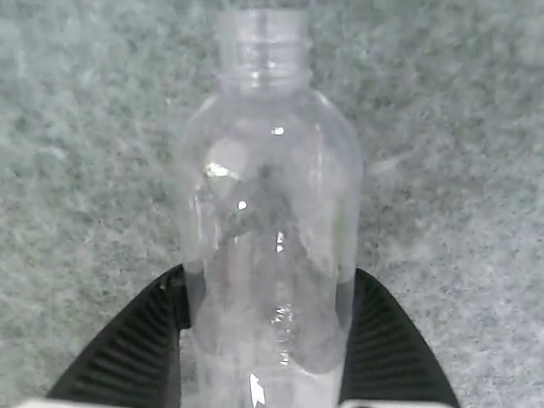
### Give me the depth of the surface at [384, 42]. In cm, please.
Estimated at 11.3 centimeters.

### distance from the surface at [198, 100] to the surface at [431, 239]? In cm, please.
~8.1 centimeters

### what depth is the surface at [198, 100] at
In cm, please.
That's 11.5 centimeters.

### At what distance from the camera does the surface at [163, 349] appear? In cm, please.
Roughly 9.7 centimeters.

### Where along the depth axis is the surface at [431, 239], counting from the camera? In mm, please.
133 millimeters from the camera.

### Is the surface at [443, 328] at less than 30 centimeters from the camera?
Yes

